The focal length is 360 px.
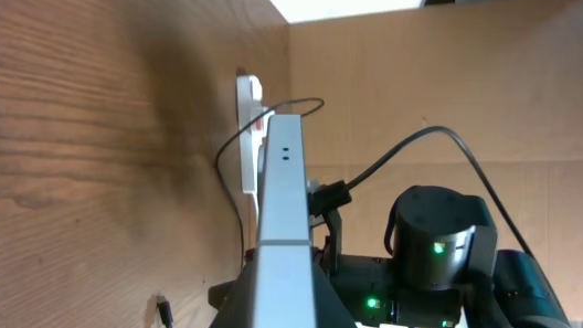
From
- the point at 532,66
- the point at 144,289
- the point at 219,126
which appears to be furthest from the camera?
the point at 532,66

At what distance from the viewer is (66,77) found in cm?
27.1

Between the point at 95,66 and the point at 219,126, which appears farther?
the point at 219,126

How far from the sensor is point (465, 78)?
935 mm

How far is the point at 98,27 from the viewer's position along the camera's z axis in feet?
0.996

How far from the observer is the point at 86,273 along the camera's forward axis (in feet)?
0.956

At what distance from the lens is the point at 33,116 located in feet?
0.799

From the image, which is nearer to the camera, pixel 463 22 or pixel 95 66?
pixel 95 66

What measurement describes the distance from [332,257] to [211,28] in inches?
15.11

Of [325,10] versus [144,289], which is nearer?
[144,289]

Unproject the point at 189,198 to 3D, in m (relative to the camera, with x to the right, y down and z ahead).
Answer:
(-0.130, 0.043, 0.457)

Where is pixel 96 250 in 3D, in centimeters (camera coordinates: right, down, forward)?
(-16.4, 7.3, 30.2)

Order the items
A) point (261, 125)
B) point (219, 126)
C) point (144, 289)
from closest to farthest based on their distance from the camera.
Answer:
point (144, 289) < point (219, 126) < point (261, 125)

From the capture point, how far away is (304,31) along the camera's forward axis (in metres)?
1.030

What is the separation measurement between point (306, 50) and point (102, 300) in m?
0.876

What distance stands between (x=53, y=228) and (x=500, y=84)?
1001mm

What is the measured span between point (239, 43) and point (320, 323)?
0.634 m

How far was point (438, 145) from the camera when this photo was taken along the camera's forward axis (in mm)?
971

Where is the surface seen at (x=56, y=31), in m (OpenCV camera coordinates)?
(-0.175, -0.099, 0.262)

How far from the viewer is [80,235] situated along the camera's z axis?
0.284m

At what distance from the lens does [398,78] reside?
97.7 cm

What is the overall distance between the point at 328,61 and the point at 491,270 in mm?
837

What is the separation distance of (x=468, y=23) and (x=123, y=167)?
3.039ft
